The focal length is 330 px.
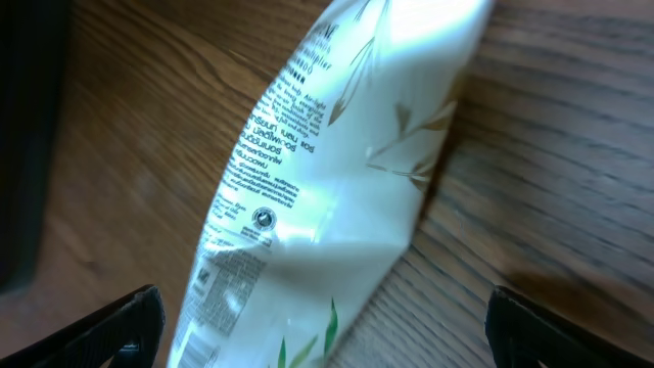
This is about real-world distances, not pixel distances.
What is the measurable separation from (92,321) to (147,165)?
13.7cm

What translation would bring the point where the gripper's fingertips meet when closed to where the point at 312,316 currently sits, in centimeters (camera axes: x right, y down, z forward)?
(-0.4, 1.4, 2.5)

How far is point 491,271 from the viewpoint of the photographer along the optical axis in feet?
0.36

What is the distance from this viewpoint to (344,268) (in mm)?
117

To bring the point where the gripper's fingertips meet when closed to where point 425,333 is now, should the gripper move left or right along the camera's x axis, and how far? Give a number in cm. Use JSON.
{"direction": "right", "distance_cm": 3.8}

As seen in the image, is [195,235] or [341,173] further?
[195,235]

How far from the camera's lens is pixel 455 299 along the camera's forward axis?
0.12m

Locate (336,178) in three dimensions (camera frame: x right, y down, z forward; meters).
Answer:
(0.004, -0.001, 0.107)

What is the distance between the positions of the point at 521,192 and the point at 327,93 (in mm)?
70

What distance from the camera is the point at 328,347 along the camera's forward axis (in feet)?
0.41

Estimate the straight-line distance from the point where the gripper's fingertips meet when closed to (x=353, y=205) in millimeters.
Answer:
32

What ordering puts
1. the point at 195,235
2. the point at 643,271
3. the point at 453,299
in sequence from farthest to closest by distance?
1. the point at 195,235
2. the point at 453,299
3. the point at 643,271

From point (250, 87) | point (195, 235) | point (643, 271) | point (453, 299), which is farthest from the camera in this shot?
point (195, 235)

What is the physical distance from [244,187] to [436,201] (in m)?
0.07

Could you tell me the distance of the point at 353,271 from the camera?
11.8 cm

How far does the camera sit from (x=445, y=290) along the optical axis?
0.12 m

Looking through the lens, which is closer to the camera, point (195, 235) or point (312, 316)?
point (312, 316)

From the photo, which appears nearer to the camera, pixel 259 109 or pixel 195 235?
pixel 259 109

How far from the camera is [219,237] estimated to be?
0.12 m

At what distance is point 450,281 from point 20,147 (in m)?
0.29

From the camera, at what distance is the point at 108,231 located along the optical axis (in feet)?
0.70

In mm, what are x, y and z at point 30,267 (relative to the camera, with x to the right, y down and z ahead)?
(-238, 69, 266)

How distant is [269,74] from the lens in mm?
149

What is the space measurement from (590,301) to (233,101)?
0.515ft

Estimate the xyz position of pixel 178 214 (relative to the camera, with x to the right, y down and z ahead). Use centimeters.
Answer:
(-8.0, 1.7, 18.1)

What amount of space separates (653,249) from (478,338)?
57 millimetres

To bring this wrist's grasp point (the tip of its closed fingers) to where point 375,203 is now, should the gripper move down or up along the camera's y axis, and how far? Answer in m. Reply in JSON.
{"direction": "up", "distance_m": 0.028}
